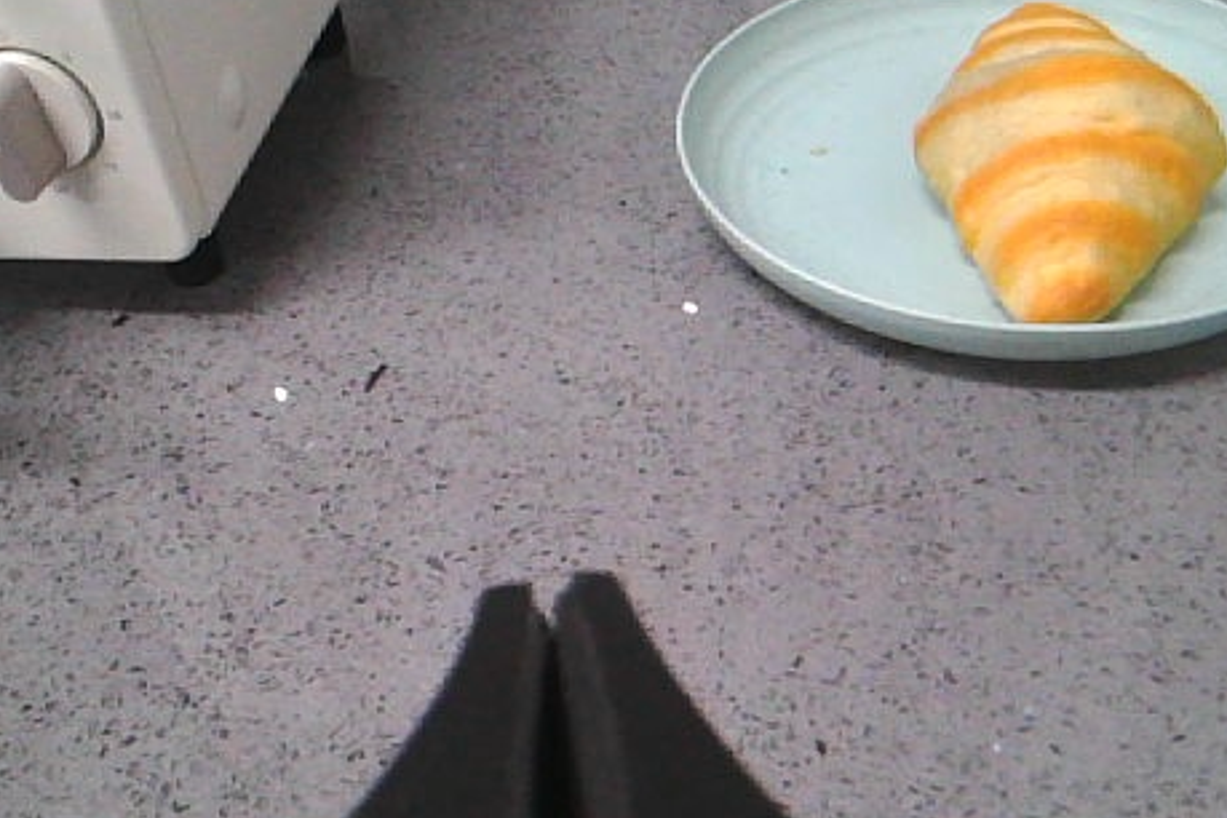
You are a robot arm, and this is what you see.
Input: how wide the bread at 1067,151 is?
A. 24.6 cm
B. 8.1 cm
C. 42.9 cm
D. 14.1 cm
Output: B. 8.1 cm
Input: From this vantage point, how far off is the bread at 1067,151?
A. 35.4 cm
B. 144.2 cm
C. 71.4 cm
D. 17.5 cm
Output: A. 35.4 cm
